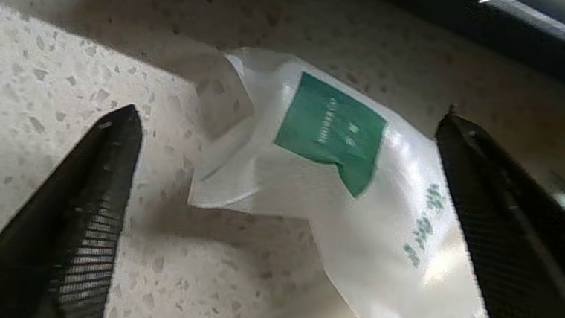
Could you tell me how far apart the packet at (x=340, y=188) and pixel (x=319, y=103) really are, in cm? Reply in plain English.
2.2 cm
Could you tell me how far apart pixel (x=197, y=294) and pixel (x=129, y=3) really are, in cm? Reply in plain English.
9.5 cm
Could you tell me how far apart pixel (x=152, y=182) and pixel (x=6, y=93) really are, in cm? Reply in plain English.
5.2 cm
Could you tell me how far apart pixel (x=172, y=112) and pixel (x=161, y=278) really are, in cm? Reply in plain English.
5.4 cm
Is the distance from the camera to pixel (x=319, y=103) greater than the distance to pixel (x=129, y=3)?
no
